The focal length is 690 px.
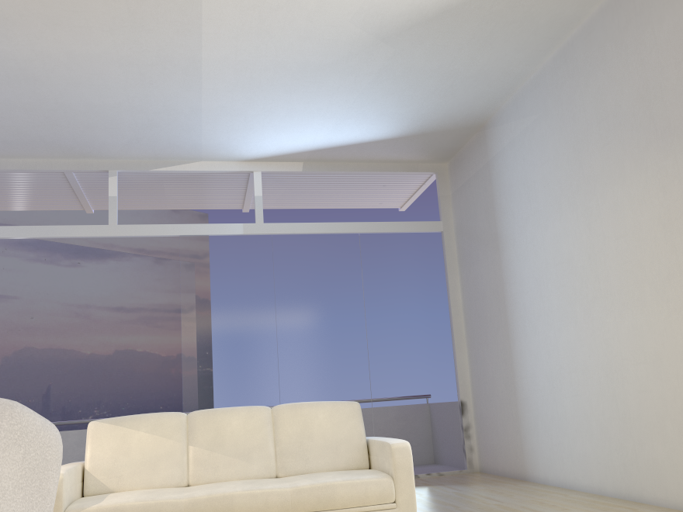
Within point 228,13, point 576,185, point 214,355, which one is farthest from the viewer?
point 214,355

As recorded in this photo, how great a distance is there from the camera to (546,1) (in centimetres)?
499

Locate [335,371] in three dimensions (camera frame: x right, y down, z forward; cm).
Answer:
(-6, 126, 748)

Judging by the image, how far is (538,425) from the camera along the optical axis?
242 inches

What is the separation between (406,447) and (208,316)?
11.8ft

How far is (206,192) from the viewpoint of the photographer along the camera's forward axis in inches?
334

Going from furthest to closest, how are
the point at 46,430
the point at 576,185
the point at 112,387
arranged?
the point at 112,387 → the point at 576,185 → the point at 46,430

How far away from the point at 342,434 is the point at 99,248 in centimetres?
932

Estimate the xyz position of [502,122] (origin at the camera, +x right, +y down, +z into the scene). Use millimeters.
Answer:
(1585, -1309, 6741)

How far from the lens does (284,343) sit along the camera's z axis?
24.4 ft

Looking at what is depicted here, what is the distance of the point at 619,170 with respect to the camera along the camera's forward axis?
4871 millimetres

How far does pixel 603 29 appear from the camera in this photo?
5037mm

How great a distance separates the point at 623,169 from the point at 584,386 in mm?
1743

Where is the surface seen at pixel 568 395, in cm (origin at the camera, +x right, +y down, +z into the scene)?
(187, 115, 562)

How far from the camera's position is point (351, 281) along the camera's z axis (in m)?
7.74

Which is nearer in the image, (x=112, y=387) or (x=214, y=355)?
(x=214, y=355)

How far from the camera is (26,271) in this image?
11674 mm

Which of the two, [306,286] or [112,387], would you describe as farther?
[112,387]

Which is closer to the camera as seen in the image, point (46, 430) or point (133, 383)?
point (46, 430)

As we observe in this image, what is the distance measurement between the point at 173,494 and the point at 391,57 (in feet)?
12.2

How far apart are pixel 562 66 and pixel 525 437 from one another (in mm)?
3355

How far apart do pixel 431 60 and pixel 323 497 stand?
3.60 meters

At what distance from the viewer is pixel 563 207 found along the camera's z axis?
5633 mm
